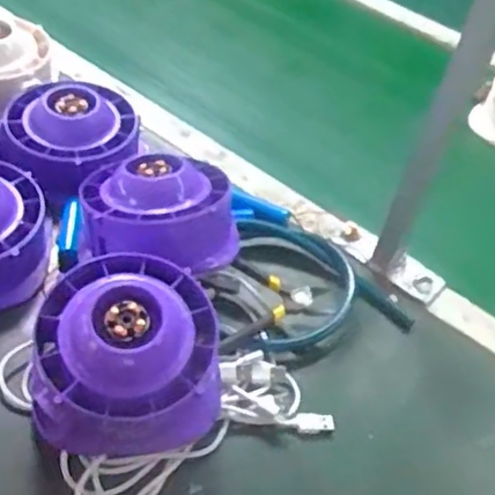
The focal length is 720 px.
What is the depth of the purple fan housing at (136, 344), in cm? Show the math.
Edge pixels: (124, 254), (124, 457)
True size ~ 14.9 cm
Size in pixels = 457 - 254 = 203 px
Distance = focal length * true size / size in pixels = 720 * 14.9 / 203 = 52.8 cm
